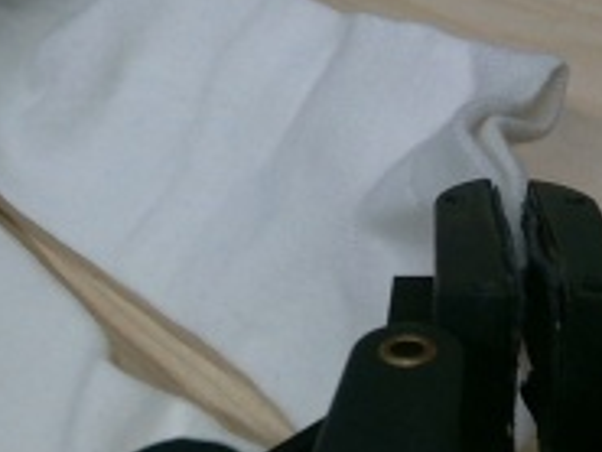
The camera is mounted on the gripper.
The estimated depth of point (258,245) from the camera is 6.4 in.
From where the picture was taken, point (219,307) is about 6.3 in away.
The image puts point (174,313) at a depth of 6.6 in.
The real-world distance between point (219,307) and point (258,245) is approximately 0.6 in.
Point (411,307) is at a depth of 3.3 in.
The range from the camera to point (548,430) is 3.0 in.
